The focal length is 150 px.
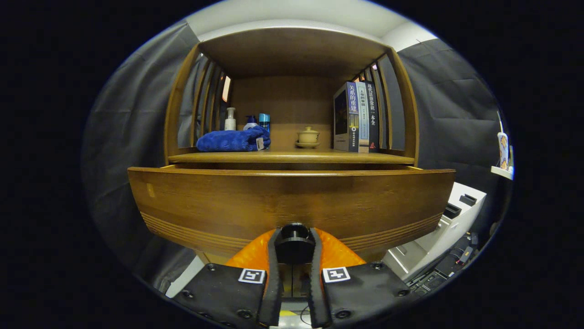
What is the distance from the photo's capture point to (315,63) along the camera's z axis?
16.58 inches

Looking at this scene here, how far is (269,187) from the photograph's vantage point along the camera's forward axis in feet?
0.455

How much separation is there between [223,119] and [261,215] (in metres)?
0.547

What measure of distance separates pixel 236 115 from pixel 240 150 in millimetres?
340

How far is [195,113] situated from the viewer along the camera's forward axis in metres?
0.338

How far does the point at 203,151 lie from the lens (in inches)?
14.19

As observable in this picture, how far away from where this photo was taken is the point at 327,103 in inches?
22.47

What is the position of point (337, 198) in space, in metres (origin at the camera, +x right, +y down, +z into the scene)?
(0.043, 0.033, 0.143)

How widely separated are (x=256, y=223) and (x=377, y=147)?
41.1cm

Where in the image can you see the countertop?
(292, 157)

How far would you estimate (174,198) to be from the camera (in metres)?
0.139

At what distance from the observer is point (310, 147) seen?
0.514 metres

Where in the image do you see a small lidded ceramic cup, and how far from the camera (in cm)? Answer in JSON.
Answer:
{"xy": [308, 136], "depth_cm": 49.7}

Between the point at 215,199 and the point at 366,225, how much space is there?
0.176 m

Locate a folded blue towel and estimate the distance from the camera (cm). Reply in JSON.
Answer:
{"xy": [233, 140], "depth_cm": 34.0}

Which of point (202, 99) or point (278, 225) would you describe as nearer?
point (278, 225)

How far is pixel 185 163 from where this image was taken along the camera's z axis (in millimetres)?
246

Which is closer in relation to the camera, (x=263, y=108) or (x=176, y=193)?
(x=176, y=193)

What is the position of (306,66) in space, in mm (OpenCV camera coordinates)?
(44, -466, 444)
